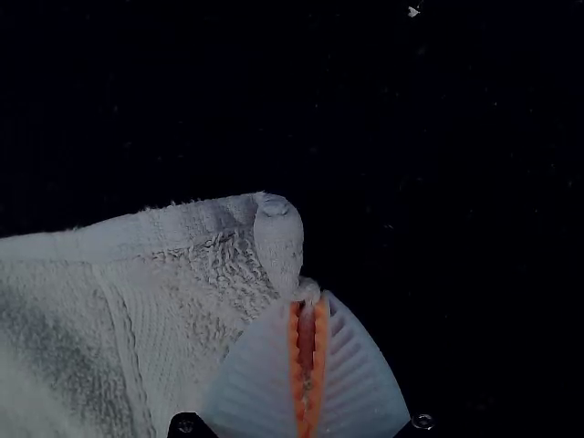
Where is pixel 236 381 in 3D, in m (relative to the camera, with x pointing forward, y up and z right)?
(0.110, -0.035, -0.014)

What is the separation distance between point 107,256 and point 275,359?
5.5 centimetres

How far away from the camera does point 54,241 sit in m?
0.14

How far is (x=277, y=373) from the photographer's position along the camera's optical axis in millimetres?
110

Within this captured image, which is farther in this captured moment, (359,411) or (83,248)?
(83,248)

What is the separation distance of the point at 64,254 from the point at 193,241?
0.05 metres

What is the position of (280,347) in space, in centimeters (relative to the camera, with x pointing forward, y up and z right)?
(11.1, -2.7, -0.4)

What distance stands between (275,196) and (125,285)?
4.8 centimetres

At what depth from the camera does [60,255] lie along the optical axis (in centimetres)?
13.4

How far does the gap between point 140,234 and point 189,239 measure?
0.01 metres

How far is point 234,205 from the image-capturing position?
117mm

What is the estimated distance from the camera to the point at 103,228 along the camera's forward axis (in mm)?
129

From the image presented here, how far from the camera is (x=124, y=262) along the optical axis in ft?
0.42

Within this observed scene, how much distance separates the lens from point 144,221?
12.3 centimetres

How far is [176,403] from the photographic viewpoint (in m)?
0.12

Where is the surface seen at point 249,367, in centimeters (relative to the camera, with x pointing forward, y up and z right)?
(11.1, -3.2, -1.1)

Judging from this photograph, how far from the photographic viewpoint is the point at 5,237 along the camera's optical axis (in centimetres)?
15.3

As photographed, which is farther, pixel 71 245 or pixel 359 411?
pixel 71 245
